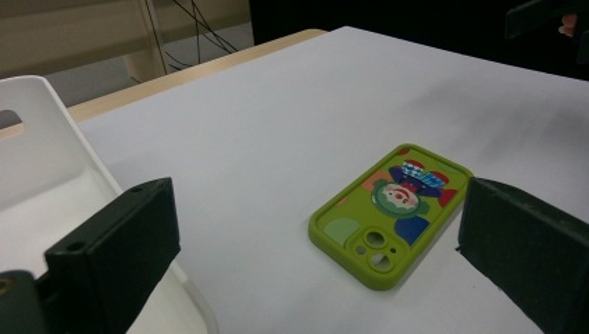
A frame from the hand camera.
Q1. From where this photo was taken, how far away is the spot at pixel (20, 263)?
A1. ~8.3 inches

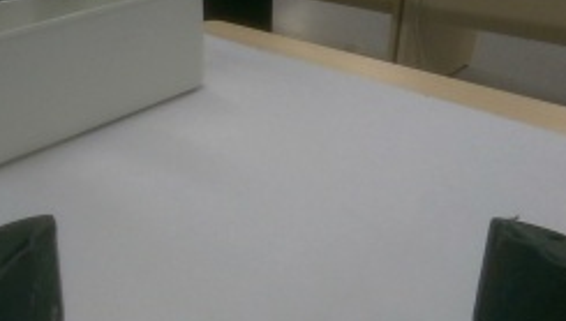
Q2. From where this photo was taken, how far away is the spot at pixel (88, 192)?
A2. ~12.9 inches

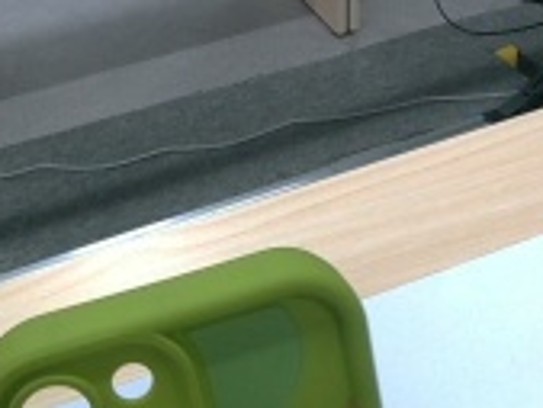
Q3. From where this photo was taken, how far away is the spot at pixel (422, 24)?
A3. ~68.4 inches

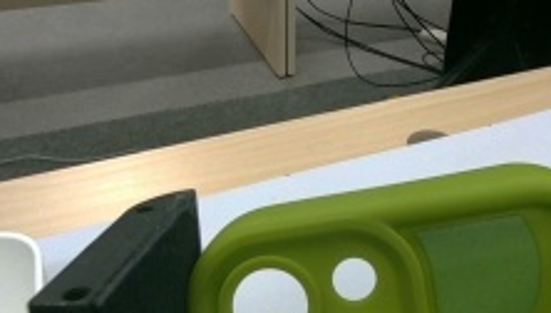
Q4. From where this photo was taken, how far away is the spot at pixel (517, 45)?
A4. ~53.8 inches

